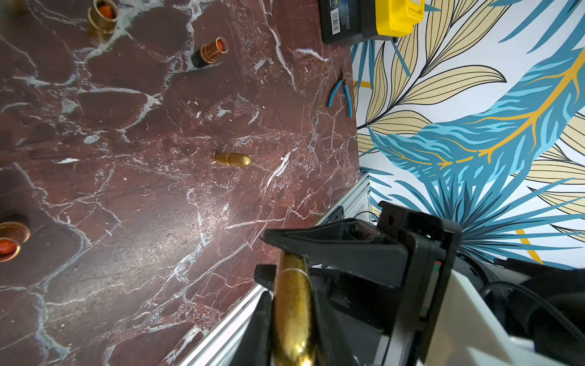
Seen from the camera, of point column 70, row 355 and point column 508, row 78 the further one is point column 508, row 78.
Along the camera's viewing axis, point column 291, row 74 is 0.42 m out.
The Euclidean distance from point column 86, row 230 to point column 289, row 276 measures 0.25 m.
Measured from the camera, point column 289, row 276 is 0.09 m away.
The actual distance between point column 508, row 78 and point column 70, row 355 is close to 0.85 m.
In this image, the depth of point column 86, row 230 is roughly 0.22 m.
